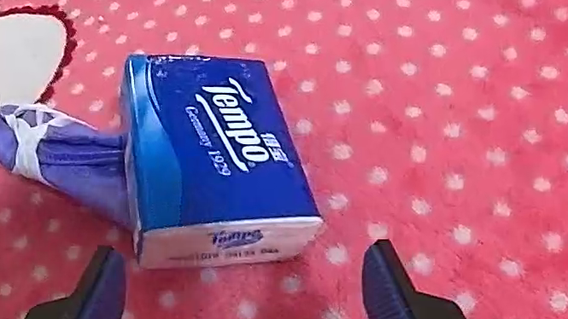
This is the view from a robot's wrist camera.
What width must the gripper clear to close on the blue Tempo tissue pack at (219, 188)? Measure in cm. 5.4 centimetres.
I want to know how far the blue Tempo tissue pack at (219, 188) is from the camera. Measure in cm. 15.3 centimetres.
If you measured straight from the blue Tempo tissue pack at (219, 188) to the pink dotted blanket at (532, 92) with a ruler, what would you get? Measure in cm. 12.7 centimetres.
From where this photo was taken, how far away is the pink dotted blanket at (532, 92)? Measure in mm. 184 millimetres.
